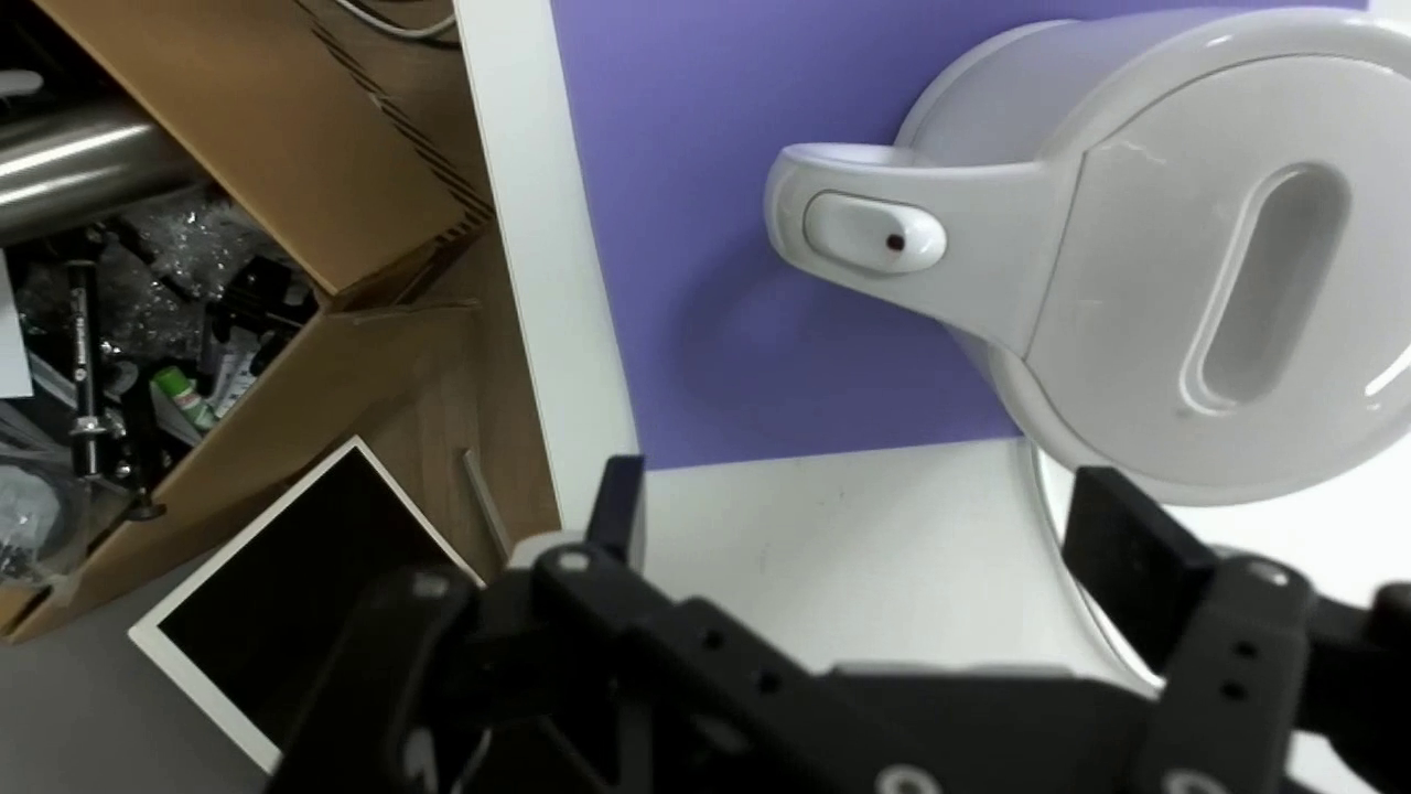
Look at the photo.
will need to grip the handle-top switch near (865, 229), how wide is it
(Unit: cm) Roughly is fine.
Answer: 2 cm
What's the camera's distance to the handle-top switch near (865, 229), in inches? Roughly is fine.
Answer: 8 in
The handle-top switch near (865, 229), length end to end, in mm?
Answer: 38 mm
